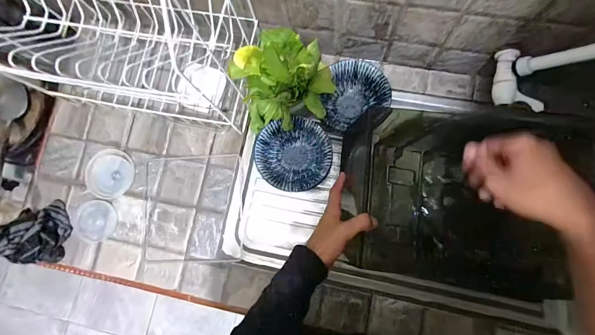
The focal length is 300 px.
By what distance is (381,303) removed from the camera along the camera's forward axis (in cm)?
59.4

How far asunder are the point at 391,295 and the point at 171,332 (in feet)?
4.295

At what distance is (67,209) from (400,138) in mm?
742

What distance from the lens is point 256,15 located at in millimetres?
603

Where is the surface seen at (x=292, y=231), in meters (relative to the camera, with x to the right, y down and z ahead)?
(-0.009, 0.134, 0.630)

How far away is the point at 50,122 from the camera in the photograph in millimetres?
729

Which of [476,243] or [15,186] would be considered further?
[15,186]

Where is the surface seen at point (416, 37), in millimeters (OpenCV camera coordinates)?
(225, -247, 567)

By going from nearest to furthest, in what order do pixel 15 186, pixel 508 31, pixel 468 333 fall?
pixel 508 31 < pixel 468 333 < pixel 15 186

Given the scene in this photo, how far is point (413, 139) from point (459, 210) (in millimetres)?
169

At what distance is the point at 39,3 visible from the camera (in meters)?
0.566

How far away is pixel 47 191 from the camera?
68.8 centimetres

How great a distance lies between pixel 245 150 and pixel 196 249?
9.34 inches

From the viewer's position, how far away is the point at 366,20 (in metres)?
0.556

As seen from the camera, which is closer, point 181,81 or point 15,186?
point 181,81

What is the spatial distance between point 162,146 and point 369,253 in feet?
1.679

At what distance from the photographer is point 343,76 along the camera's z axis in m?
0.632

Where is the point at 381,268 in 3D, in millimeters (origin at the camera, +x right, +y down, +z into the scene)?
(170, 204, 603)

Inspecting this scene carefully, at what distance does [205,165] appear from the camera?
67.2 cm

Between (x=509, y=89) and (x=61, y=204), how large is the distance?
3.142 ft

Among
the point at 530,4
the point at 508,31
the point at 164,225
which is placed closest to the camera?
the point at 530,4

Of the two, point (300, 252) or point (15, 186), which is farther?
point (15, 186)

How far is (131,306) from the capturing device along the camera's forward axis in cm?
146.9
